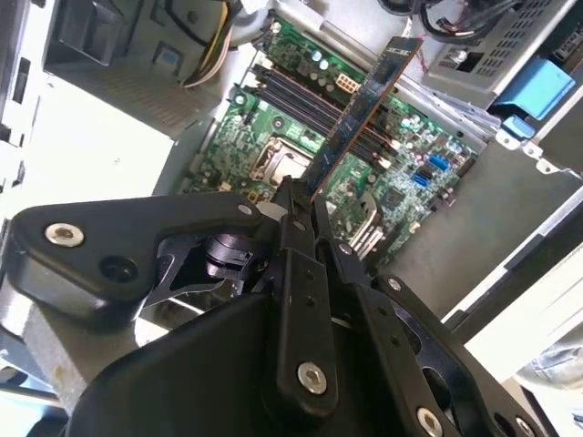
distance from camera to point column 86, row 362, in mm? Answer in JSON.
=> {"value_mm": 60}
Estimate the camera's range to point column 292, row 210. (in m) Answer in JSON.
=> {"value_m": 0.138}
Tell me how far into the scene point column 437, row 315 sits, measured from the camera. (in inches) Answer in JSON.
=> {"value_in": 12.1}
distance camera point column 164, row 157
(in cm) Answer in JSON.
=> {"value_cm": 23.2}
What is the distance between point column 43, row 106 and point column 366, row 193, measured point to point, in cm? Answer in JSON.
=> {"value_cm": 27.5}
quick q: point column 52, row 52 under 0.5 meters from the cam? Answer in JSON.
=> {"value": true}
